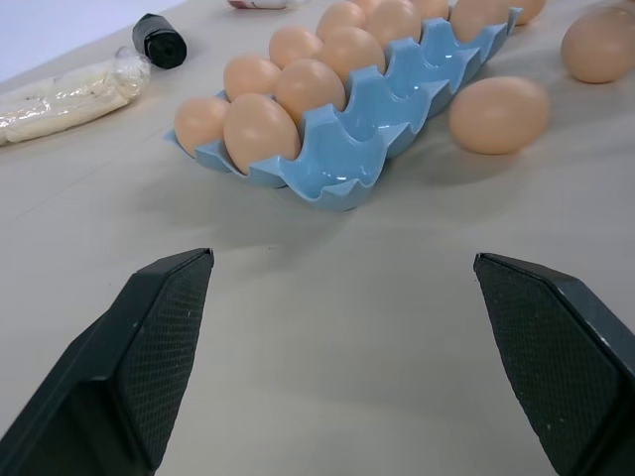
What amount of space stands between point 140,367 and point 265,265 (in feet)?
0.443

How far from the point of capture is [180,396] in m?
0.078

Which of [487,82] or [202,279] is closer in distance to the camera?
[202,279]

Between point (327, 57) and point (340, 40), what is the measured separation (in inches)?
0.50

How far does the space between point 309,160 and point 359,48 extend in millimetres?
88

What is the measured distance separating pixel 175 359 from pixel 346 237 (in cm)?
13.6

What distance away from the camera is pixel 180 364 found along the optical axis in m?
0.078

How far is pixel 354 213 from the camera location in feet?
0.701

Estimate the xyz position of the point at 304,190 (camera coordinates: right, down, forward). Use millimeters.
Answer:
(-7, -25, 201)

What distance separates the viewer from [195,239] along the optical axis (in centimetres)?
22.4

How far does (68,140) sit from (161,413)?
387 millimetres

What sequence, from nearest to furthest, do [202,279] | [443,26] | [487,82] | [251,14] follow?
[202,279] < [487,82] < [443,26] < [251,14]

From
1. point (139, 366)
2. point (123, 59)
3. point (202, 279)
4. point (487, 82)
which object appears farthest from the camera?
point (123, 59)

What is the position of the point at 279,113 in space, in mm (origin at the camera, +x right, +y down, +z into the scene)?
(-20, -68, 210)

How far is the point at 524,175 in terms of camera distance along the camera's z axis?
0.204 metres

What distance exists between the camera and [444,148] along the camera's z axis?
9.24 inches

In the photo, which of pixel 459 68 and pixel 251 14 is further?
pixel 251 14

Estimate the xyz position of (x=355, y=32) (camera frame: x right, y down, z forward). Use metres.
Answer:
(0.024, -0.130, 0.243)

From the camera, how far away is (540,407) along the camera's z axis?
0.239ft

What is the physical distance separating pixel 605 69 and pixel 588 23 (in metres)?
0.030

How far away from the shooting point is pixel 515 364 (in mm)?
82

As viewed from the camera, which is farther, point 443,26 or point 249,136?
point 443,26

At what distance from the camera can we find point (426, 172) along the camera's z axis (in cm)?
22.5
